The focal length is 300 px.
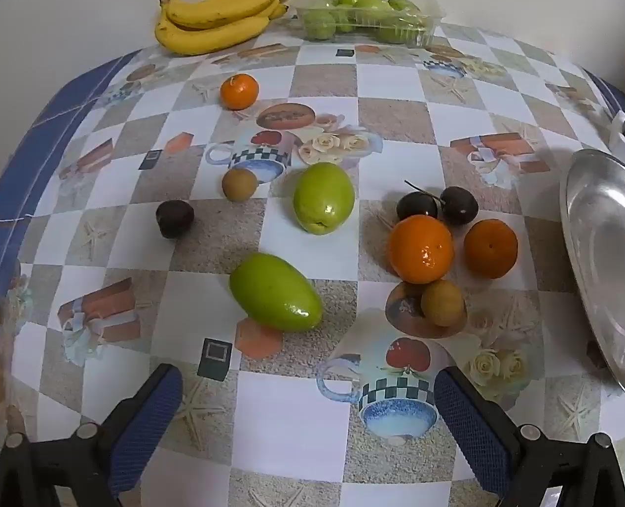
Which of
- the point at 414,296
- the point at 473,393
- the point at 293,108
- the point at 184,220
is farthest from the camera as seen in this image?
the point at 293,108

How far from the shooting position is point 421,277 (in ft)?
0.530

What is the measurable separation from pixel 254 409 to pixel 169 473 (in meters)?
0.078

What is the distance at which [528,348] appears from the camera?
6.16 inches

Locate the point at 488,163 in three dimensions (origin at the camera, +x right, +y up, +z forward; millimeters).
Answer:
(149, 79, 219)

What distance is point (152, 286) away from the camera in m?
0.199

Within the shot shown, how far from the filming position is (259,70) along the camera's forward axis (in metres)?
0.298

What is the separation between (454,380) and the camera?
0.280 ft

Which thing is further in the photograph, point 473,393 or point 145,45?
point 145,45

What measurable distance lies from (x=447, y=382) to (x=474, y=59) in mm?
396

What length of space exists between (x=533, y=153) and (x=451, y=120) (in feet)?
0.293

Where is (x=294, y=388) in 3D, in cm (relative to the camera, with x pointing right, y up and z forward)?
(-1.0, -7.8, 16.1)

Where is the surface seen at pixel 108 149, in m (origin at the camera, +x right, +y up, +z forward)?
(-0.232, 0.126, 0.277)

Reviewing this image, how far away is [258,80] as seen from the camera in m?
0.289

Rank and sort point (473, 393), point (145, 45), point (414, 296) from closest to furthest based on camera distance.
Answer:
point (473, 393), point (414, 296), point (145, 45)

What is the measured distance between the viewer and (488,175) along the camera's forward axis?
0.214 m

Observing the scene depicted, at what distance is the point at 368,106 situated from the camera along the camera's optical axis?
0.255 metres

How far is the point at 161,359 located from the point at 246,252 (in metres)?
0.094

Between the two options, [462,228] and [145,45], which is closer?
[462,228]

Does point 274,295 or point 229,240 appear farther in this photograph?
point 229,240

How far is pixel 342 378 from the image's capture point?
0.162 m

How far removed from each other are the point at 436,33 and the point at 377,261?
0.382 meters

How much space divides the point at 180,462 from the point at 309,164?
233 mm
